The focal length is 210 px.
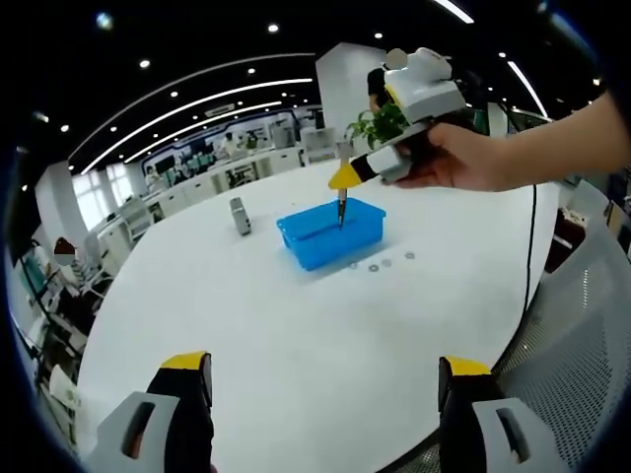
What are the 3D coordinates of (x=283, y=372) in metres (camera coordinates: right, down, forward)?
(-0.046, 0.124, 0.192)

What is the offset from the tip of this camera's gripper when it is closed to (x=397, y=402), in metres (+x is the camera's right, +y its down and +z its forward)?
(0.061, 0.077, 0.033)

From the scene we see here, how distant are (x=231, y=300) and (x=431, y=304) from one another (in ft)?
0.946

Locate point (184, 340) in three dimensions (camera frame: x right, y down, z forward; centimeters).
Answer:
(-20.7, 12.3, 23.3)

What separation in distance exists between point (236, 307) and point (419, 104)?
0.337 meters

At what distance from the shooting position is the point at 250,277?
1.104 feet

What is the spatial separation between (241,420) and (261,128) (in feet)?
19.462

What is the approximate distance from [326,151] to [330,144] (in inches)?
4.75

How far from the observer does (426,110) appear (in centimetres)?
14.0

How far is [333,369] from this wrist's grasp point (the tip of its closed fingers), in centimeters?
9.5

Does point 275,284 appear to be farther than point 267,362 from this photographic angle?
Yes

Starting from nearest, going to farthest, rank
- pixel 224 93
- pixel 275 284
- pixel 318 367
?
1. pixel 318 367
2. pixel 275 284
3. pixel 224 93

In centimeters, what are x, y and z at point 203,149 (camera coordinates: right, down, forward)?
(-319.1, -275.1, 416.0)

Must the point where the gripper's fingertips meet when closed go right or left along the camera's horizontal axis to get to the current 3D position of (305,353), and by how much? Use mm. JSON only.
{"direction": "left", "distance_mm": 28}

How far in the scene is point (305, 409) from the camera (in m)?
0.156

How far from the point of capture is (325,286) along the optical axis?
29.6cm

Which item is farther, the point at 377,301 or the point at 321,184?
the point at 321,184

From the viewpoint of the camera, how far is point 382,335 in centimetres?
21.5

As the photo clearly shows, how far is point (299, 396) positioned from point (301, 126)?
6046 millimetres

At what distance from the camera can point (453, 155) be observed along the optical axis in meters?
0.161

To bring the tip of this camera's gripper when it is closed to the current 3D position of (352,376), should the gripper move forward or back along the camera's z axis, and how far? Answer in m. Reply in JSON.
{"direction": "forward", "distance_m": 0.065}

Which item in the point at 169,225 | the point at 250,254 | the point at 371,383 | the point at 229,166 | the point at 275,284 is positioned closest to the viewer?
the point at 371,383

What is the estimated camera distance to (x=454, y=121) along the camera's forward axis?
14.4 cm

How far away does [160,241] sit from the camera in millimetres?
576

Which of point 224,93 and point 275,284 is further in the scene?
point 224,93

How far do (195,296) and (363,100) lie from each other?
328.7 centimetres

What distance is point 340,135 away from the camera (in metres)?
3.158
